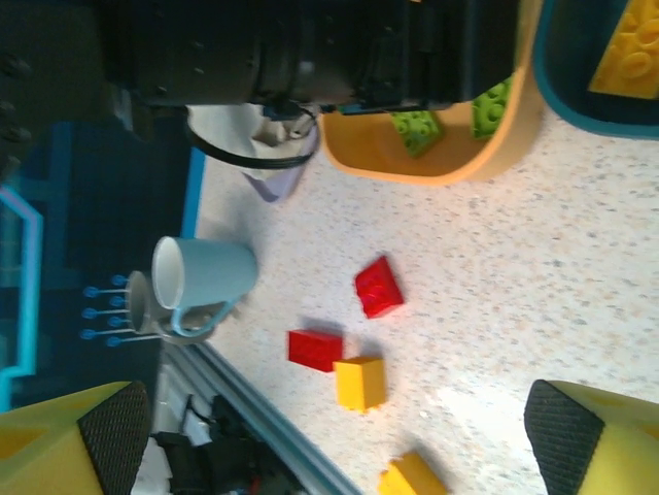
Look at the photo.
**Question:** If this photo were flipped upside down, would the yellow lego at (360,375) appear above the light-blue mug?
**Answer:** Yes

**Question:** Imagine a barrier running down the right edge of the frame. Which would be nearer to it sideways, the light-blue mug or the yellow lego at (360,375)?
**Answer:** The yellow lego

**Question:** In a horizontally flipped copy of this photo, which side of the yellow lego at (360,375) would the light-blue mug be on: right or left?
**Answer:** Right

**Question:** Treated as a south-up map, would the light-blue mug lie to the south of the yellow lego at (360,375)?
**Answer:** Yes

